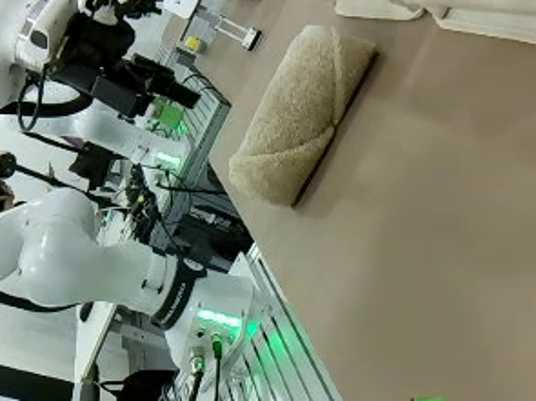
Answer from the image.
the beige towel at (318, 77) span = 20 centimeters
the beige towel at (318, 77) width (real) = 9 centimeters
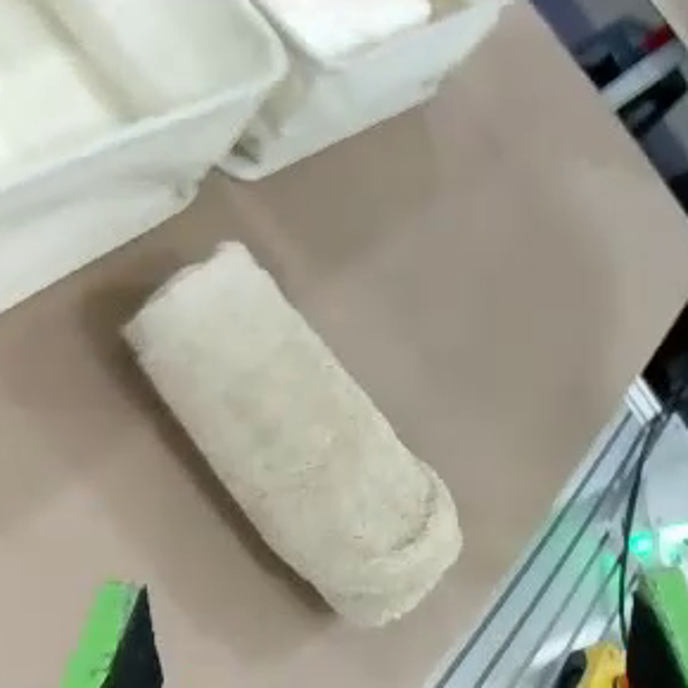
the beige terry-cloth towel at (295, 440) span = 20 centimeters
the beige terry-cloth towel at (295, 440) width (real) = 9 centimeters
